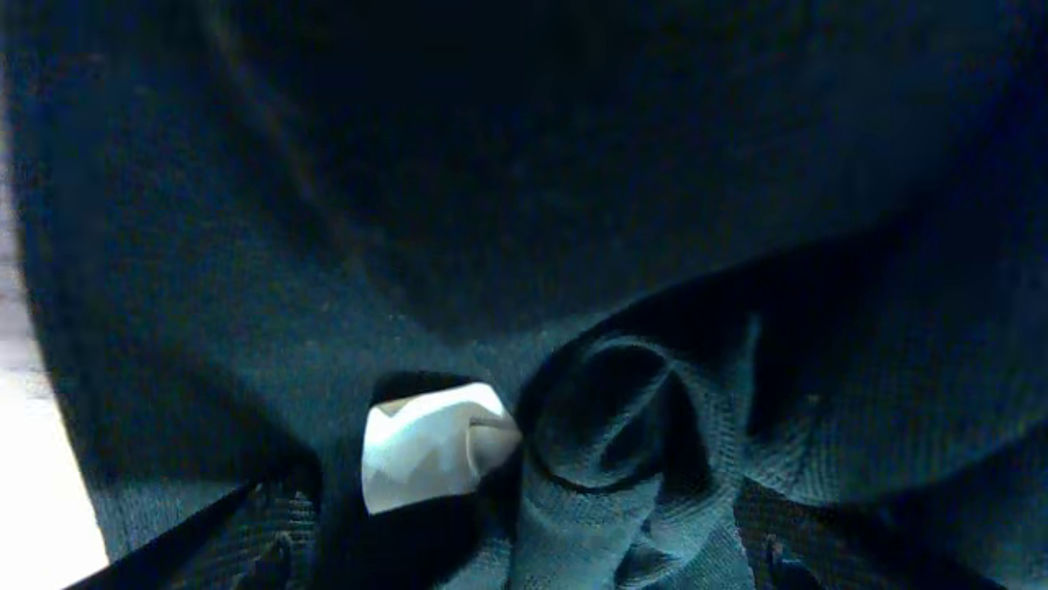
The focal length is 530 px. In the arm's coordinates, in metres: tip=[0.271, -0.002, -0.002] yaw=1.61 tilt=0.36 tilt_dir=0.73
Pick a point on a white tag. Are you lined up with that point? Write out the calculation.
White tag: pixel (436, 446)
Where the gripper would land: (522, 484)
Error right in the picture: about -0.014 m
Error up in the picture: about 0.009 m
Picture right, in the arm's axes = (cos(yaw), sin(yaw)) = (cos(1.61), sin(1.61)) = (-0.039, 0.999)
Picture up, in the arm's axes = (-sin(yaw), cos(yaw)) = (-0.999, -0.039)
Move = error right * picture right + error up * picture up = -0.014 * (-0.039, 0.999) + 0.009 * (-0.999, -0.039) = (-0.008, -0.014) m
Target = tip + move = (0.271, -0.002) + (-0.008, -0.014) = (0.263, -0.016) m
Distance to move = sqrt((-0.008)^2 + (-0.014)^2) = 0.016 m
Lined up (within 0.02 m)? 0.016 < 0.02, so yes
